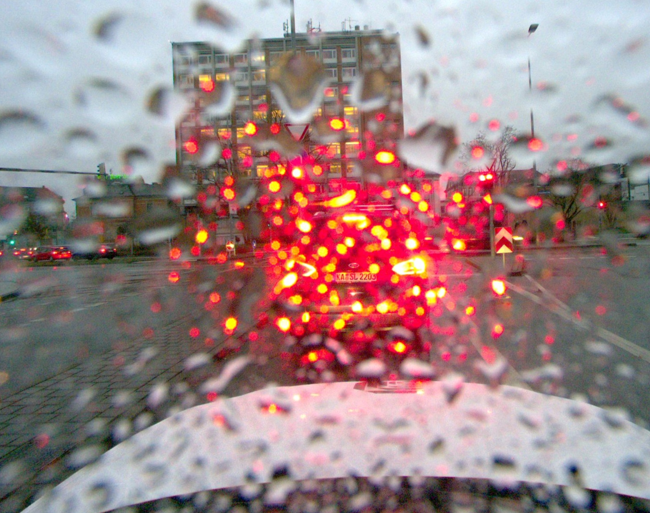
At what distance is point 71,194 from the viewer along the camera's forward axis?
5614 centimetres

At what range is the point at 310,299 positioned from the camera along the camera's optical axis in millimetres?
4927

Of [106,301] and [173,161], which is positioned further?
[173,161]

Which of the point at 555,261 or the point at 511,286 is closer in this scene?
the point at 511,286

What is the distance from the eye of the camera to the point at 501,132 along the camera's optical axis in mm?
14147

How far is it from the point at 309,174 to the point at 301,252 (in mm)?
8333

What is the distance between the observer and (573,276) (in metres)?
11.0

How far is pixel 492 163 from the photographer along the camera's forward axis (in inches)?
572

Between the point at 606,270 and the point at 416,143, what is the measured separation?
7.82 metres

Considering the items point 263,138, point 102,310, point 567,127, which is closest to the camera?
point 567,127

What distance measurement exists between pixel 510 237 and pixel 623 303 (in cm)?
496

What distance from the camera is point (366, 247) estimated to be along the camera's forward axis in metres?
4.85

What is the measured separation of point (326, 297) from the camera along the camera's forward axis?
487cm

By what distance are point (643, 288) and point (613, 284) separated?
66 cm

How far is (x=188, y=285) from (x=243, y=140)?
1906 cm

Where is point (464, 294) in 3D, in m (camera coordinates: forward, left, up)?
(12.20, -4.25, -1.13)

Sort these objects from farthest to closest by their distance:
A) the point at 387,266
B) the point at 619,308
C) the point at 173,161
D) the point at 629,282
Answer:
the point at 173,161 > the point at 629,282 > the point at 619,308 > the point at 387,266

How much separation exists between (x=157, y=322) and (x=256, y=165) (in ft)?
21.6

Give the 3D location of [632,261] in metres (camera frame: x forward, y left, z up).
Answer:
(12.64, -10.26, -0.18)

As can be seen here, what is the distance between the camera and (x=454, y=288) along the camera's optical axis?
12.2 m

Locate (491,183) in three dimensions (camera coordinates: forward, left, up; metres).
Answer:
(11.79, -5.03, 2.14)

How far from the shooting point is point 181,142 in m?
81.5

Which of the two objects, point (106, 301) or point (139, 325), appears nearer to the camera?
point (139, 325)
